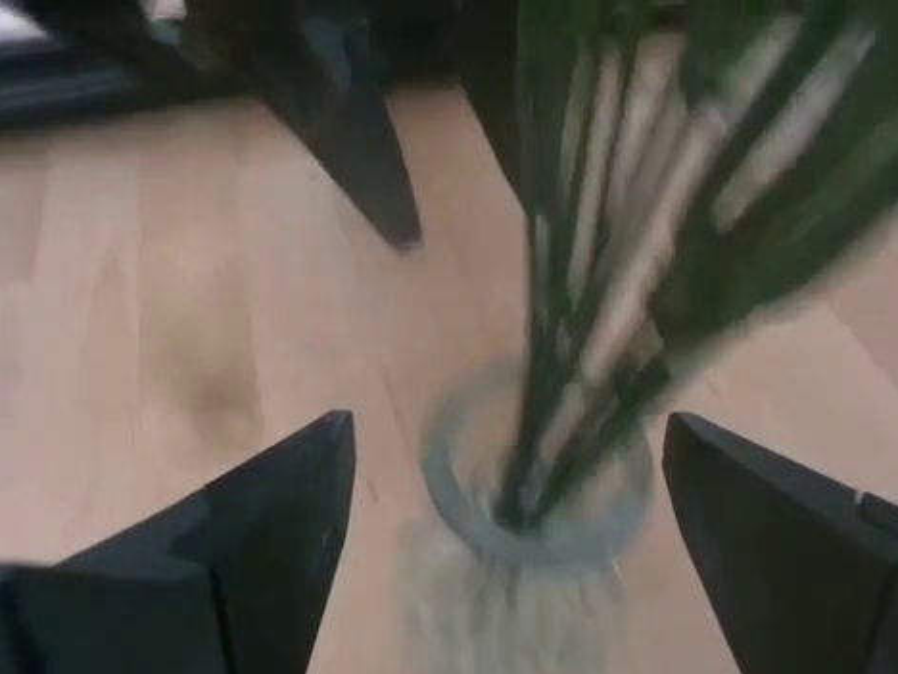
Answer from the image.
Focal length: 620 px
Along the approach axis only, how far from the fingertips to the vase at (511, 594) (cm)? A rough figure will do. 4 centimetres
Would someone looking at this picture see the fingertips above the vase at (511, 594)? yes
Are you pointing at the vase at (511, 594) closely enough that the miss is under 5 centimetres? no
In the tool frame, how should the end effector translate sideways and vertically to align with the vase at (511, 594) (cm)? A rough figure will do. right 1 centimetre; down 7 centimetres
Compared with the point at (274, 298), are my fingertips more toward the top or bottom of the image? bottom
